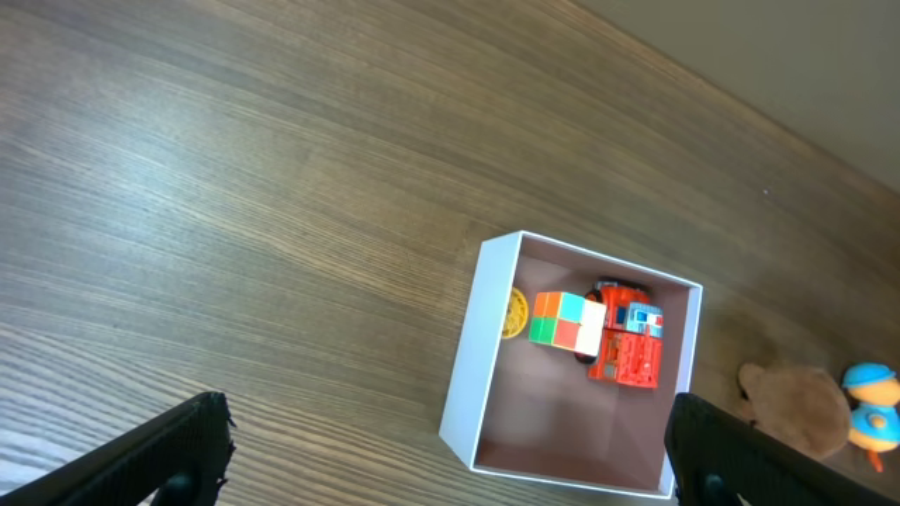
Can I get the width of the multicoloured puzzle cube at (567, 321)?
roughly 6.5 centimeters
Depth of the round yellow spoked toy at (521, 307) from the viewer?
roughly 45.5 centimeters
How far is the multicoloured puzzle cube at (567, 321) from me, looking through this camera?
roughly 41.8 centimeters
